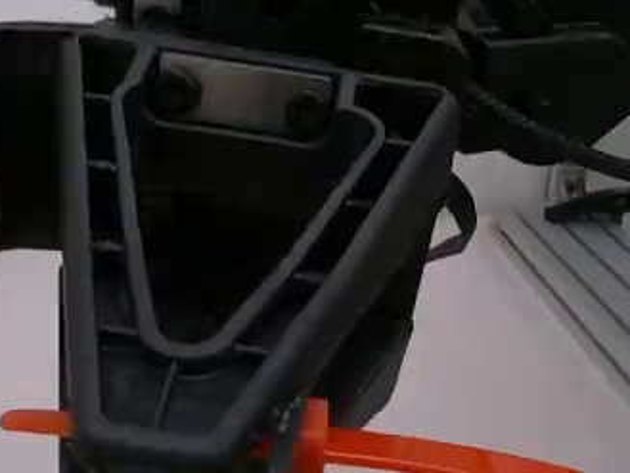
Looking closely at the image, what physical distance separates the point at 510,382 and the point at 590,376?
7.3 cm

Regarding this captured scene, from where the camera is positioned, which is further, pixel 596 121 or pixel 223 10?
pixel 596 121

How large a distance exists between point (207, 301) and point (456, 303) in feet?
2.195

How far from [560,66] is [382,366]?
4.70 inches

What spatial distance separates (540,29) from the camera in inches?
8.43

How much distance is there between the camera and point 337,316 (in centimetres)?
9.6

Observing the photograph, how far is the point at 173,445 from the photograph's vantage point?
0.073 m

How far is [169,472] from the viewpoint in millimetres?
74

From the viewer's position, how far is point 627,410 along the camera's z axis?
609mm

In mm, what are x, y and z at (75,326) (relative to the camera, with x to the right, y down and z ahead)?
(-26, 10, 81)

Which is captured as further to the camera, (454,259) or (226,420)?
(454,259)

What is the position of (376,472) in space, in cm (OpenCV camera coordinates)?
(4.6, 17.6, 55.2)

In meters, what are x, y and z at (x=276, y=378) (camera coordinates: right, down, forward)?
(-0.004, 0.016, 0.084)

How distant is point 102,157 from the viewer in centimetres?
11.1

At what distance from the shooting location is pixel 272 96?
0.415 feet

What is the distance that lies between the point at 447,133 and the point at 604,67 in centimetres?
11.9

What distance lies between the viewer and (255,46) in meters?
0.143

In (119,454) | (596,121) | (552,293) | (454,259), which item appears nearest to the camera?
(119,454)

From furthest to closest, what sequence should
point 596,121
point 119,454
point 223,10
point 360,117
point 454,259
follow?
1. point 454,259
2. point 596,121
3. point 223,10
4. point 360,117
5. point 119,454

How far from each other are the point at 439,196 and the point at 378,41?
0.095 ft

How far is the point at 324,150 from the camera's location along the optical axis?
0.123 metres

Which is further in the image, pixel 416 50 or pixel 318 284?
pixel 416 50

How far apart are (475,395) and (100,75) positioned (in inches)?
22.05
